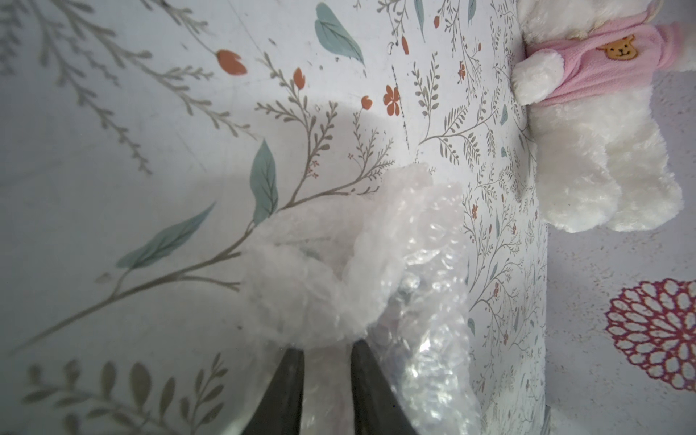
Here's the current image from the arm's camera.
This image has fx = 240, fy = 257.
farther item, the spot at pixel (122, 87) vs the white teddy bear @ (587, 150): The white teddy bear @ (587, 150).
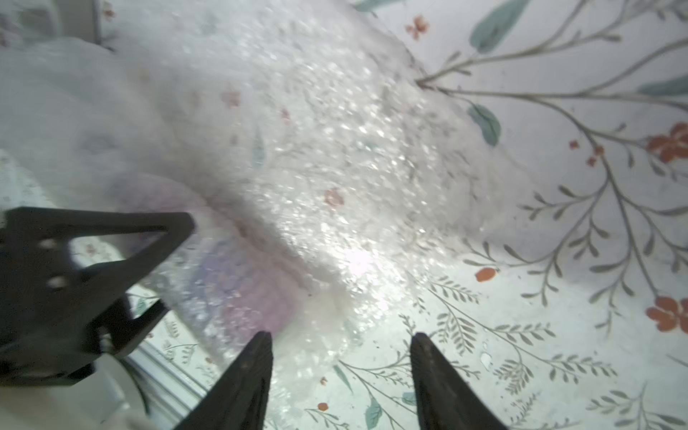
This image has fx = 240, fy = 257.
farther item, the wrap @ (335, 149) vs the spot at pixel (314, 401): The spot at pixel (314, 401).
